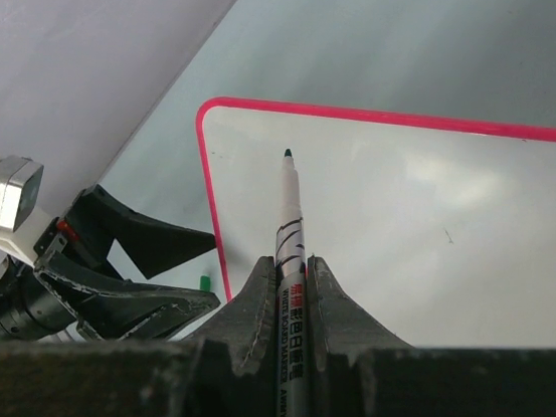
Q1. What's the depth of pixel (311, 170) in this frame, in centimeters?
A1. 29.0 centimeters

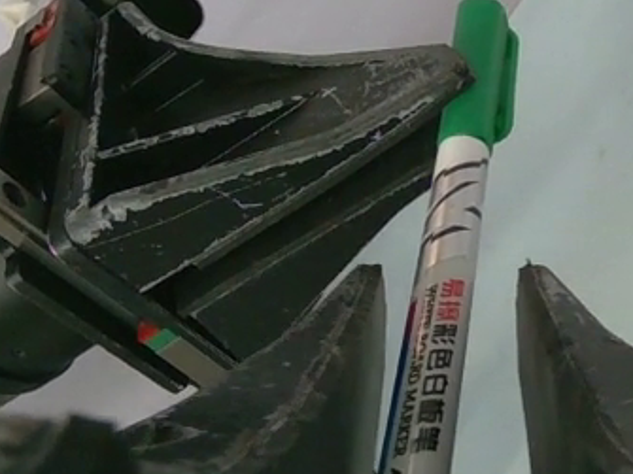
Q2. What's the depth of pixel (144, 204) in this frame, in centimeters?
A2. 16.4 centimeters

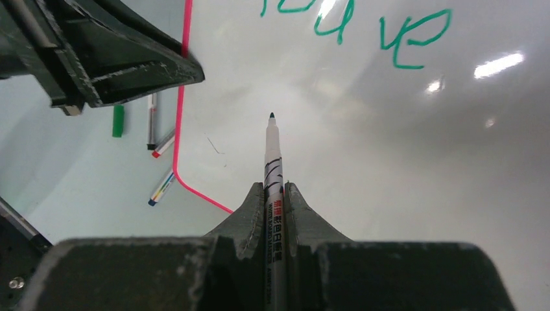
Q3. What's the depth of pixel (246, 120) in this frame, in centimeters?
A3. 24.0 centimeters

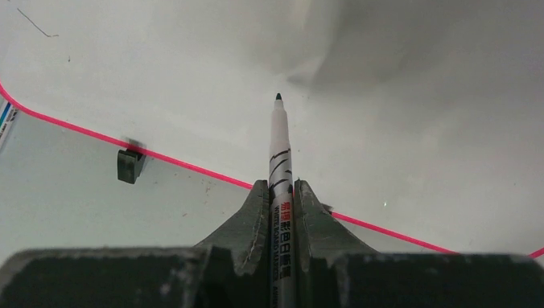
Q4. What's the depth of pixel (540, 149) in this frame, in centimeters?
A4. 18.9 centimeters

